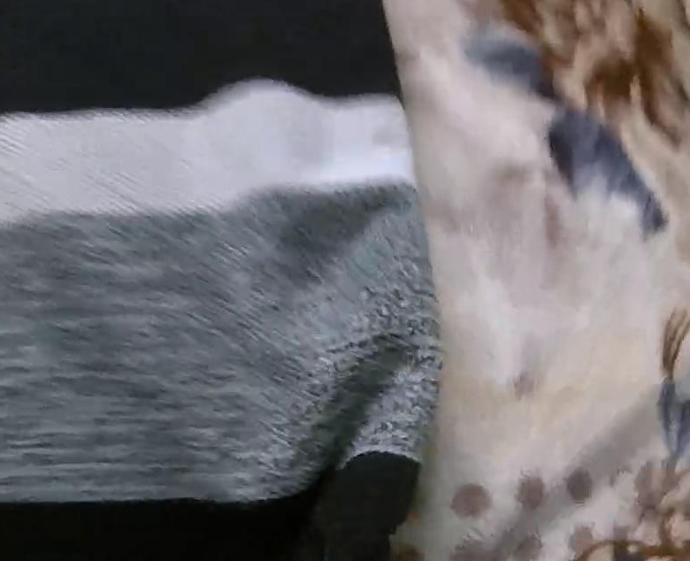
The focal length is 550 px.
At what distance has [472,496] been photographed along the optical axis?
0.426 ft

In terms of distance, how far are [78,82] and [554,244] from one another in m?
0.144

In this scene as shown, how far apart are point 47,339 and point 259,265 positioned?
0.051m

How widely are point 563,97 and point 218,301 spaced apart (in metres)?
0.146

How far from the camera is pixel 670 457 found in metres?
0.155

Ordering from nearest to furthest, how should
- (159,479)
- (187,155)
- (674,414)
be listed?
(159,479) < (187,155) < (674,414)

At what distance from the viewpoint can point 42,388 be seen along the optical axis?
10.4cm

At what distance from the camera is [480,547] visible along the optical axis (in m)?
0.128

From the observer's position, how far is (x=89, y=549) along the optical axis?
9.6cm

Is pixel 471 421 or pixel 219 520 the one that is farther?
pixel 471 421

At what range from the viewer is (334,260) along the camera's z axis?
12.9 centimetres

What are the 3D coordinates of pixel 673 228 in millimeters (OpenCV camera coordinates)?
(126, -27, 183)

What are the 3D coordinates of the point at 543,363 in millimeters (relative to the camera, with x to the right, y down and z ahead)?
(57, 22, 147)

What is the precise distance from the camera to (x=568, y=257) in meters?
0.162

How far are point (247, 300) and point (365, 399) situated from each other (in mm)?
35

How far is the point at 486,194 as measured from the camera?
15.9 cm

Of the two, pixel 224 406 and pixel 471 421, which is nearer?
pixel 224 406

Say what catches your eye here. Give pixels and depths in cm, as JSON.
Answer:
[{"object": "cream floral bedspread", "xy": [646, 246], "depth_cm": 17.6}, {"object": "striped knit garment", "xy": [1, 265], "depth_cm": 10.8}]
